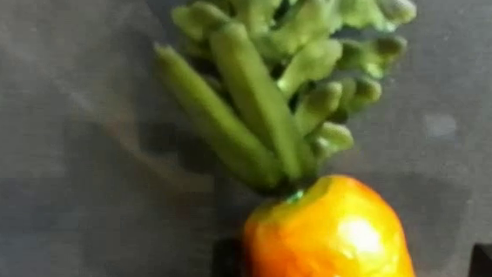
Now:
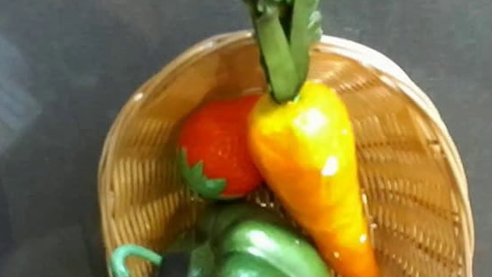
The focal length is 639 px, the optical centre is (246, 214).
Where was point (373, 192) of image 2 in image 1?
out of view
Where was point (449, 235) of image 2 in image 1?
out of view
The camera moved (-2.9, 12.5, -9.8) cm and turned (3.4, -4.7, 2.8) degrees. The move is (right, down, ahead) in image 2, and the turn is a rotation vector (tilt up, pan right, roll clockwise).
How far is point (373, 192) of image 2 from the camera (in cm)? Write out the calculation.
Match in image 1: out of view, so can't triangulate
Depth ≈ 32.3 cm
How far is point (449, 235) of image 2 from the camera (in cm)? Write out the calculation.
Match in image 1: out of view, so can't triangulate
Depth ≈ 28.8 cm
